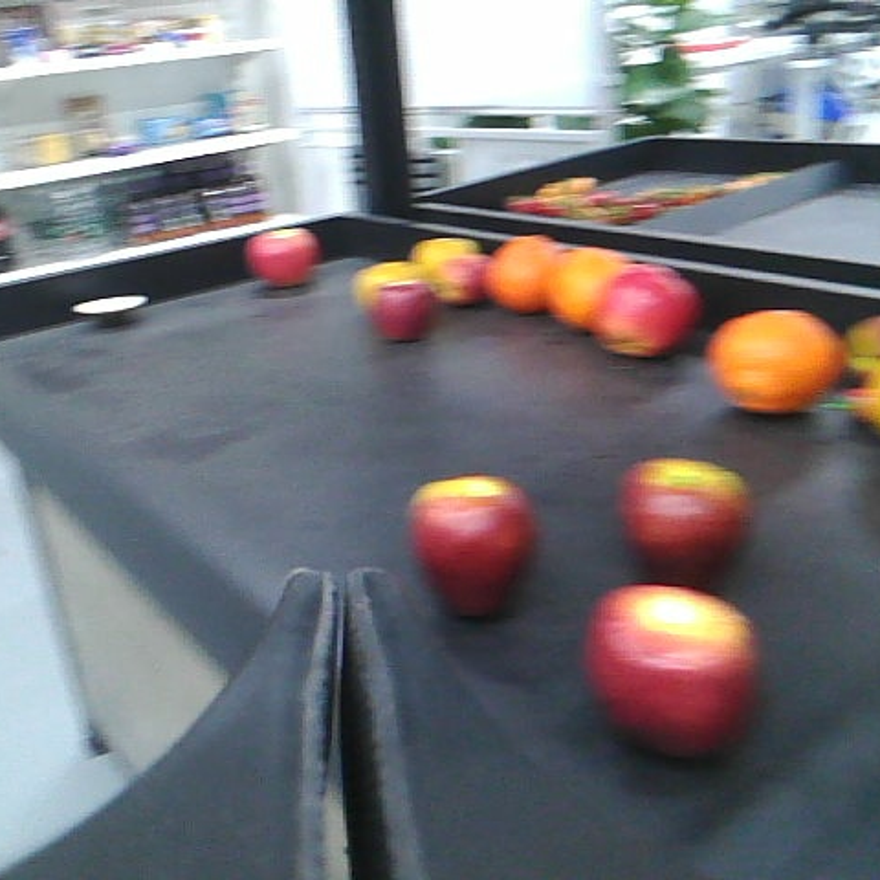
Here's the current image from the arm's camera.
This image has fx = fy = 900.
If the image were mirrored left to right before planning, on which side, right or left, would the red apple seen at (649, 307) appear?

Left

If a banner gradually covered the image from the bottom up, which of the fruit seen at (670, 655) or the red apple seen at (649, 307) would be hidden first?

The fruit

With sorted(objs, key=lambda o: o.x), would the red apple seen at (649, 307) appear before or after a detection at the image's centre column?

After

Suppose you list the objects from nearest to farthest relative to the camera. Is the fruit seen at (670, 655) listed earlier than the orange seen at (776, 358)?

Yes

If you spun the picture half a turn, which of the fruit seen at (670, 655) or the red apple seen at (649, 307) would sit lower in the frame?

The red apple

